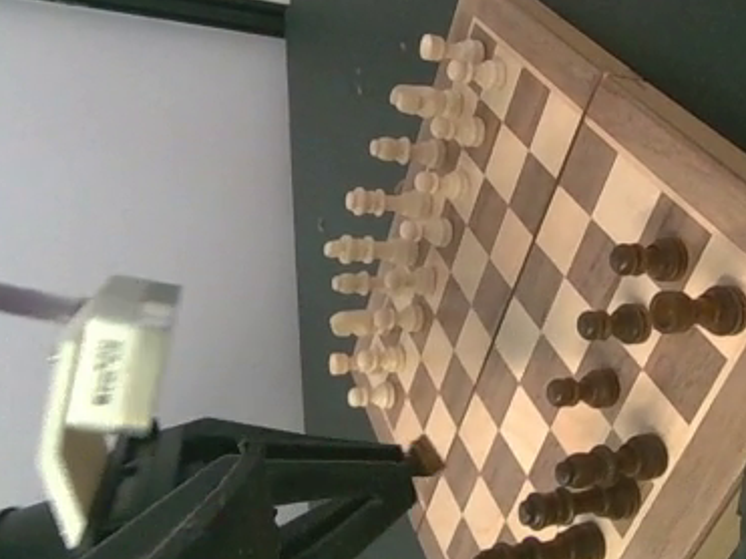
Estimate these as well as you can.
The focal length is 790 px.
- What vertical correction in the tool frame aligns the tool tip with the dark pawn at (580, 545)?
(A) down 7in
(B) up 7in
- (A) down 7in
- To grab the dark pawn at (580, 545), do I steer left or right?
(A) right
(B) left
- (A) right
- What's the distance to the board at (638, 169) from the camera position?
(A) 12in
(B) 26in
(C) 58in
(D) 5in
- (A) 12in
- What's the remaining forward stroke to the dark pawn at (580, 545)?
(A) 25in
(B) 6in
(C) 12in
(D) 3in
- (B) 6in
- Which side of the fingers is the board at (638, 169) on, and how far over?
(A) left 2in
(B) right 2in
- (B) right 2in
